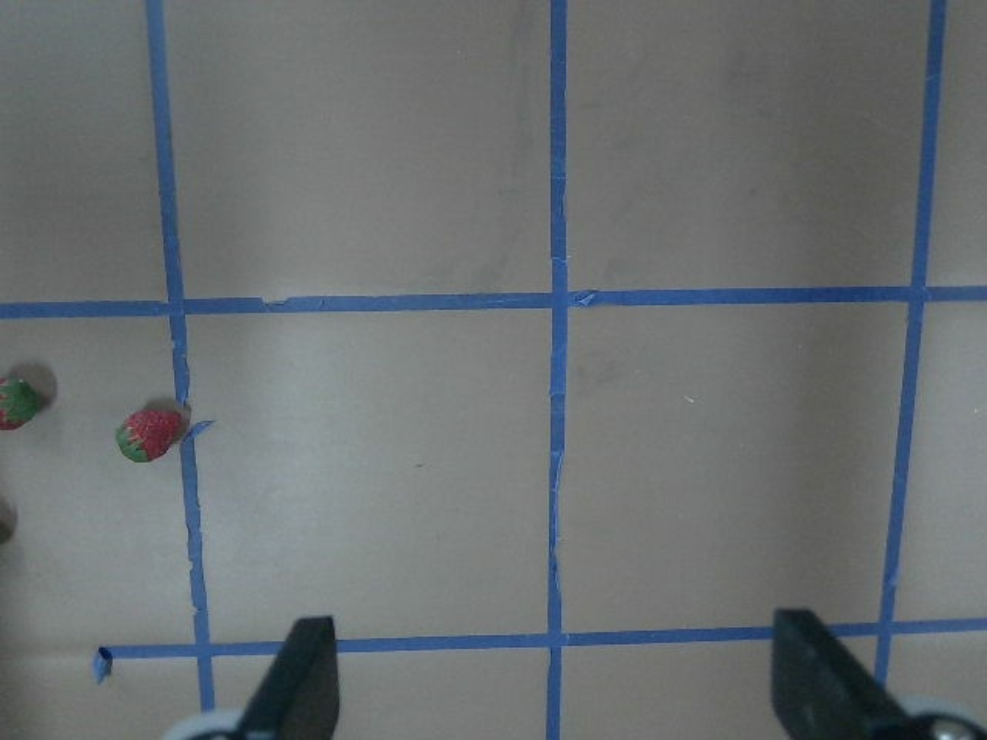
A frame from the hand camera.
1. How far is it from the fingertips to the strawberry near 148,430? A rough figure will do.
Roughly 36 cm
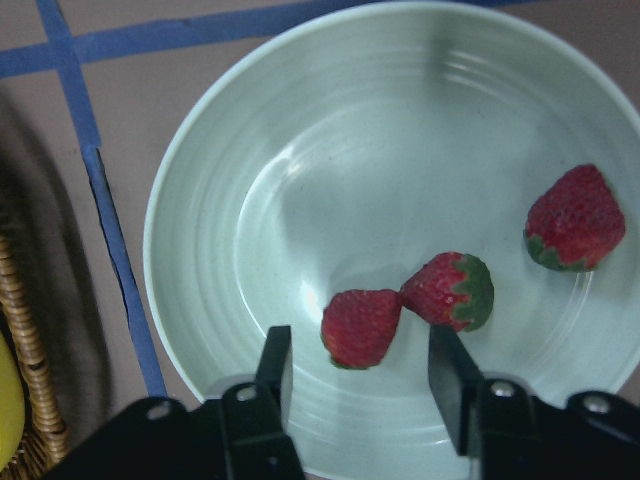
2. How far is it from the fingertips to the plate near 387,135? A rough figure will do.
Roughly 8 cm
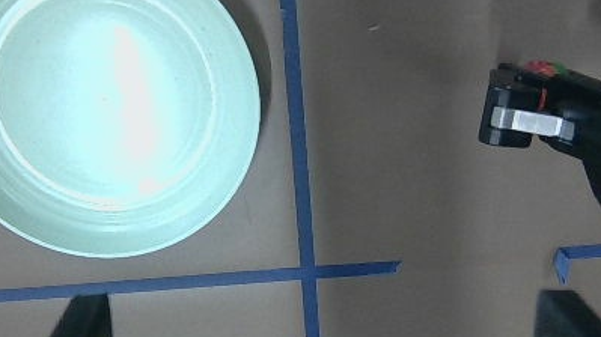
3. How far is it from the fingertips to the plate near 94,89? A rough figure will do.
Roughly 31 cm
